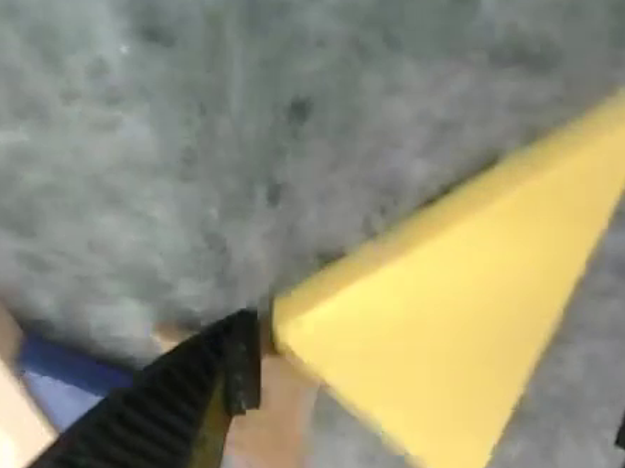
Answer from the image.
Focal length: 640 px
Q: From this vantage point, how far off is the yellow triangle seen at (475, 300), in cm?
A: Somewhere near 12.1cm.
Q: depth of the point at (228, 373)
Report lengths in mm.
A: The point at (228, 373) sits about 115mm away.
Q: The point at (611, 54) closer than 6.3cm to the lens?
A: No
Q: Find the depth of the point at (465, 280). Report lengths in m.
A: Looks like 0.118m.
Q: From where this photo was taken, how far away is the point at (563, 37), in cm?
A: 9.2cm from the camera.
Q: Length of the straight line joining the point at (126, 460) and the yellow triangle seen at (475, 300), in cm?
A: About 6.7cm, straight-line.
